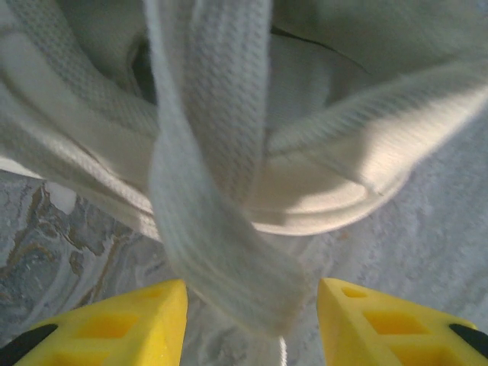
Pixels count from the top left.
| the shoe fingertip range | 56 mm. |
